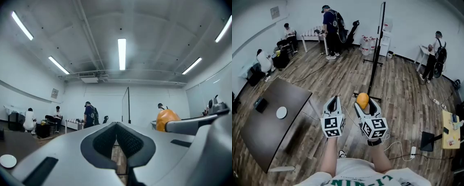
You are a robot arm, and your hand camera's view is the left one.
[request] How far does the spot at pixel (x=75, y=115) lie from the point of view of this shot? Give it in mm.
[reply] 3432 millimetres
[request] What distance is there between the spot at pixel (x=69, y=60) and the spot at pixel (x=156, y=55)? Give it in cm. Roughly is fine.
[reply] 464 centimetres
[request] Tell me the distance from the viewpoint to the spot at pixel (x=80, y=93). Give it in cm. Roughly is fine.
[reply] 386 centimetres
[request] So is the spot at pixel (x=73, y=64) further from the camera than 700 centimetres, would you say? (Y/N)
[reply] N
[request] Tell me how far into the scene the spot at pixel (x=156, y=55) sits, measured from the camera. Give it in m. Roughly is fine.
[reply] 2.57 metres
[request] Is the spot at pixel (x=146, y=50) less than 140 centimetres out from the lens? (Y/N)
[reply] N
